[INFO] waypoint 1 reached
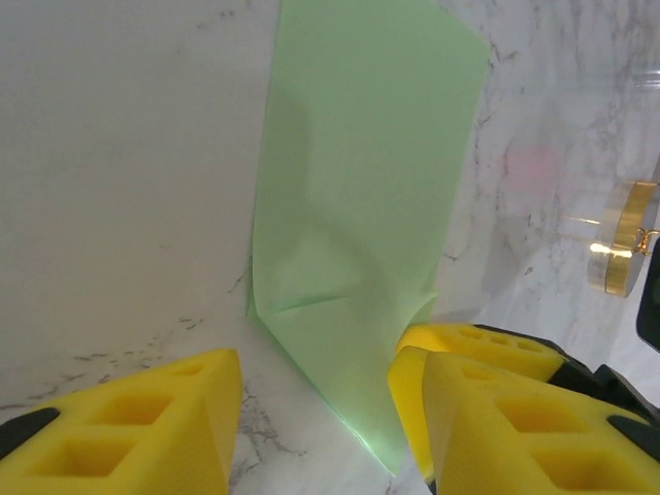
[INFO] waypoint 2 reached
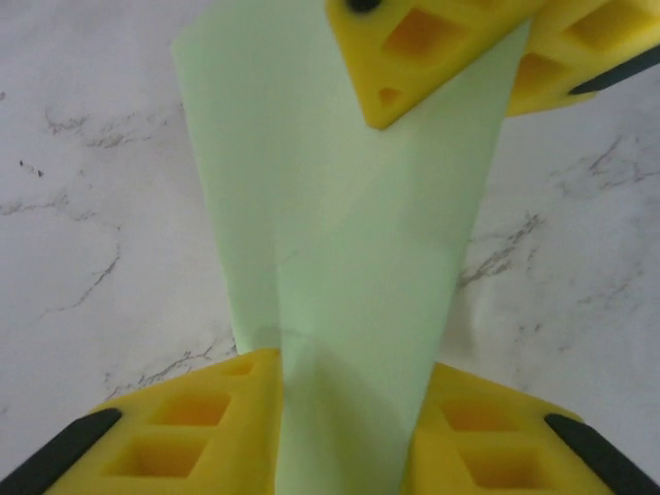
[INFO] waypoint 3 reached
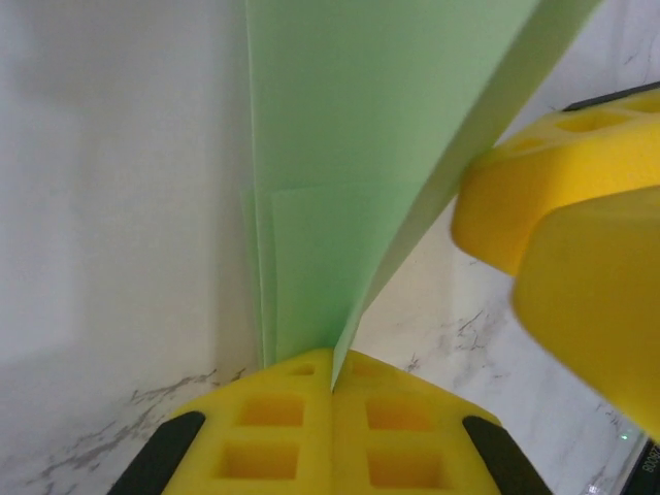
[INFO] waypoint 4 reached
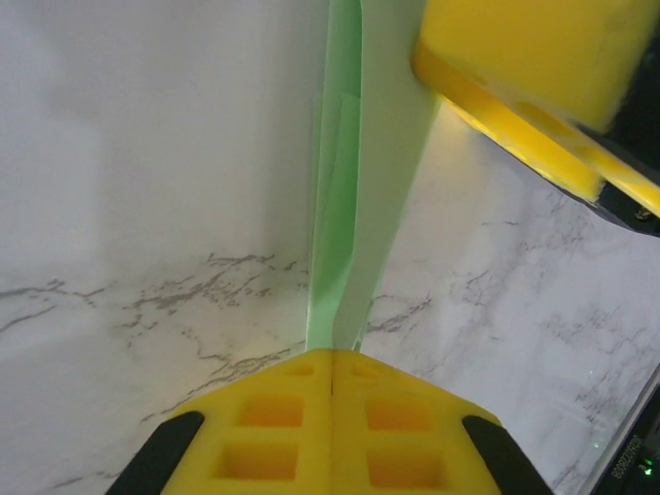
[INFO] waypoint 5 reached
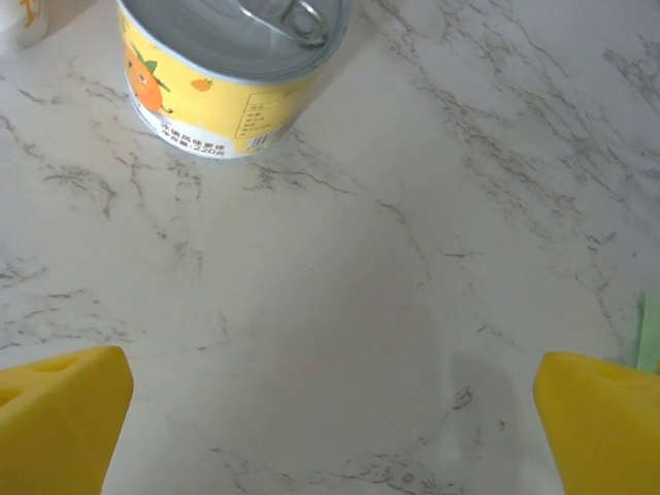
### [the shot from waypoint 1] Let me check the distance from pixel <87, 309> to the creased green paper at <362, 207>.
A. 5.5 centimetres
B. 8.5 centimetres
B.

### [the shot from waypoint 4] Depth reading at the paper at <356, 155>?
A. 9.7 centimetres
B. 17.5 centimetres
A.

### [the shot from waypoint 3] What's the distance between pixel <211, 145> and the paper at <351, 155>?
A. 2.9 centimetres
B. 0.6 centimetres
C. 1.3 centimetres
A.

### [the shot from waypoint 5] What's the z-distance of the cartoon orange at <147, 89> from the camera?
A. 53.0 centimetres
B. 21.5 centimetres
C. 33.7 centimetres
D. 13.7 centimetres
D.

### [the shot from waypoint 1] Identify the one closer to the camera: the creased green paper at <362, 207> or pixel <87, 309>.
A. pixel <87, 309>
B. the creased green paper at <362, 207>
A.

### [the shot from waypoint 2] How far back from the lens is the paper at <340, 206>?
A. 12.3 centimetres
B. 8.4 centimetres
B.

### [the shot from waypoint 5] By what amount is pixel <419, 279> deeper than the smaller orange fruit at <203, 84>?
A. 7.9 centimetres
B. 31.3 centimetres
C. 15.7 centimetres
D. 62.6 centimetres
A.

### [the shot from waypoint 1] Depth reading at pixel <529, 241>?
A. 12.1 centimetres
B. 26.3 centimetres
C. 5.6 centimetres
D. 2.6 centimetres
B.

